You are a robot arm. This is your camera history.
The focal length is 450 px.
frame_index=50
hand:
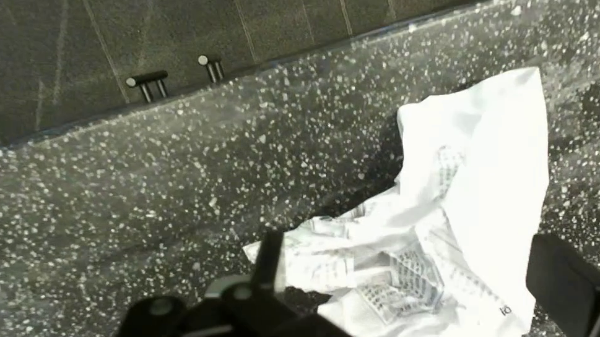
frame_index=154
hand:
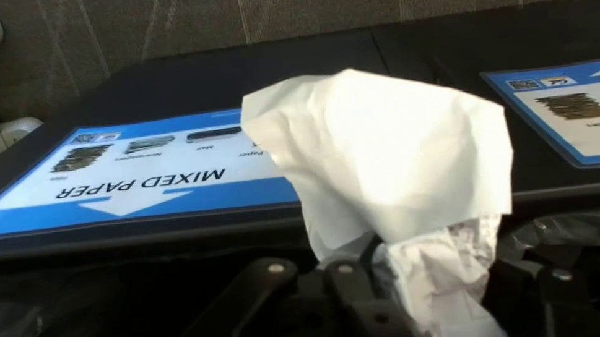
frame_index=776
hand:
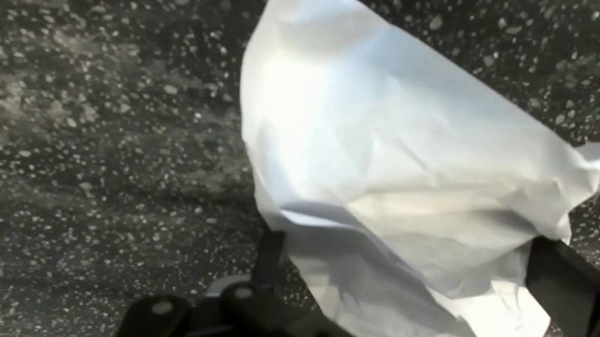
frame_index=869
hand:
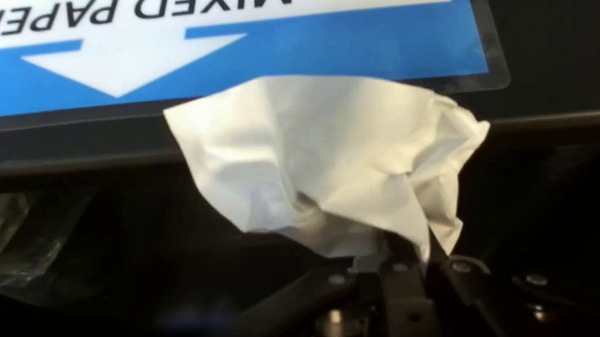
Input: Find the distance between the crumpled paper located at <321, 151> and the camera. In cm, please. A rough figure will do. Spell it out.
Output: fifteen centimetres
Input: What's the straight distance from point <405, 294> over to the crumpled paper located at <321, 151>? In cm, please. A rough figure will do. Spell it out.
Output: six centimetres
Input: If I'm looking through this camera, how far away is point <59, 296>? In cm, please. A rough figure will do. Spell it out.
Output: thirty-nine centimetres
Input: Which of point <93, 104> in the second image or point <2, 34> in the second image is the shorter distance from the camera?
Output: point <93, 104> in the second image
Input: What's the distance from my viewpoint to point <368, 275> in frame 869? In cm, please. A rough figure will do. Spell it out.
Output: twelve centimetres
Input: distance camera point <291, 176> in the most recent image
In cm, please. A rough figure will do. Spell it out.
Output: fifteen centimetres
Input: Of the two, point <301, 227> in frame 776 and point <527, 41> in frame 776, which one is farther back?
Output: point <301, 227> in frame 776
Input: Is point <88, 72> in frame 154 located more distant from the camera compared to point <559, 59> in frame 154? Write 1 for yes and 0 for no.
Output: 1
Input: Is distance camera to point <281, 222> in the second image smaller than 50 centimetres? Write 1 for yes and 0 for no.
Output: 1
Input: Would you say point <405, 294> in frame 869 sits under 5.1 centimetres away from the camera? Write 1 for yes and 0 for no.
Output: 0
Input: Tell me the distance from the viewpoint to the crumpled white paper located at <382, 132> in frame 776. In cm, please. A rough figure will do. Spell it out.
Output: fourteen centimetres
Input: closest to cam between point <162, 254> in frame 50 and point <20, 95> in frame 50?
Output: point <162, 254> in frame 50
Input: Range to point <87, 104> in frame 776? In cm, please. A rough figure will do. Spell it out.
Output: sixteen centimetres
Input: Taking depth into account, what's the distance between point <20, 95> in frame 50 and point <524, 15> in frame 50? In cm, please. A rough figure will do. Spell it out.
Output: one hundred twelve centimetres
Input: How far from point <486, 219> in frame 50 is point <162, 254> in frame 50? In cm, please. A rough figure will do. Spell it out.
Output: seventeen centimetres
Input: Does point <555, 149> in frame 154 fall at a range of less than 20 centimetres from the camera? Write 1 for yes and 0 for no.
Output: 0
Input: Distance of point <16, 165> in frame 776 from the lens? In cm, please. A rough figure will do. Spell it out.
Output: seventeen centimetres
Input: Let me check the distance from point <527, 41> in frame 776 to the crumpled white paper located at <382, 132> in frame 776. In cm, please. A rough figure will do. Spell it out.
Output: five centimetres
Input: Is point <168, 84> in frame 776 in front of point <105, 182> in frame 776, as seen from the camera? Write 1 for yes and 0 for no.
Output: 1
